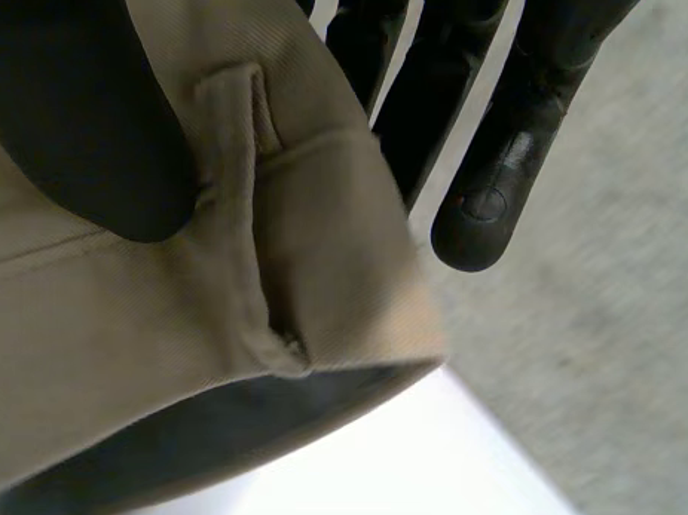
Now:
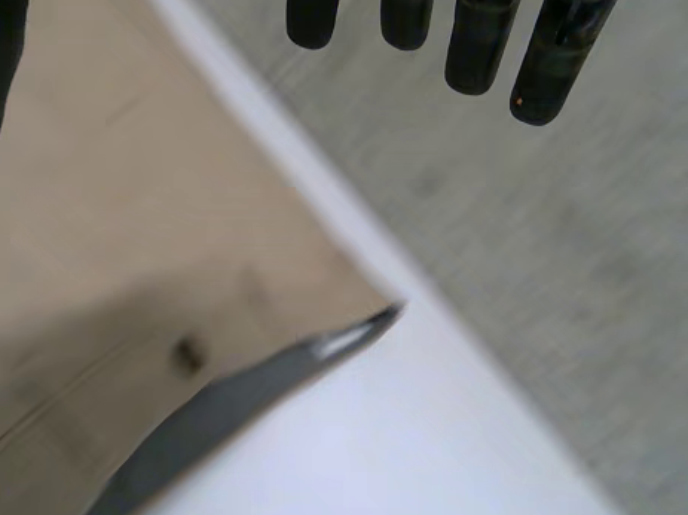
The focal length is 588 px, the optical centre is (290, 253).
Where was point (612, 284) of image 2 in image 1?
[589, 334]
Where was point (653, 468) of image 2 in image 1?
[639, 504]
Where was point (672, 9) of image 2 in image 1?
[621, 93]
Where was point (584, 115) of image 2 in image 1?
[553, 184]
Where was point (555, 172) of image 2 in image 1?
[530, 235]
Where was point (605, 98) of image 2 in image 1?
[570, 169]
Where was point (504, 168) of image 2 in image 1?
hidden
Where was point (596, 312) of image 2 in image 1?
[576, 360]
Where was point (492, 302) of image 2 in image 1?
[481, 354]
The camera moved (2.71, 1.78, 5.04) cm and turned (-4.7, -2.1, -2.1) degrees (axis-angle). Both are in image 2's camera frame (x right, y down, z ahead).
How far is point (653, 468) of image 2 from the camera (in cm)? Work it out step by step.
Match in image 1: (639, 504)
Lens distortion: small
With the camera's turn undone = (639, 504) rotated by (4.7, 2.1, 2.1) degrees = (648, 466)
Parallax in x = 648 - 653 = -5 px, too small to triangulate
Estimated depth ≈ 58.0 cm
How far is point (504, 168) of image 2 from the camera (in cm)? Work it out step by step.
Match in image 1: hidden, so can't triangulate
Estimated depth ≈ 59.1 cm
